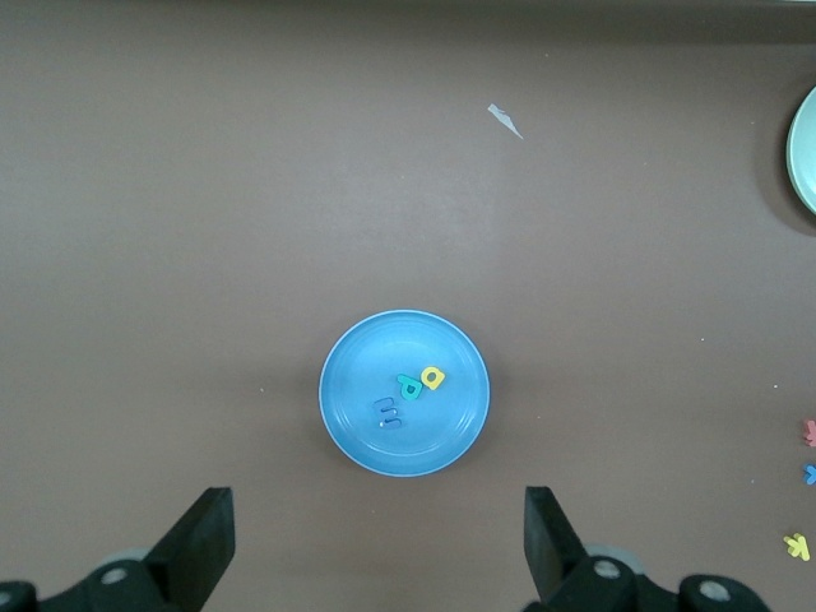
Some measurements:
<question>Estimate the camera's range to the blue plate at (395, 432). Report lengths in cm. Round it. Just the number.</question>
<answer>59</answer>
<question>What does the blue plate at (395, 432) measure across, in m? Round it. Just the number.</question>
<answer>0.20</answer>
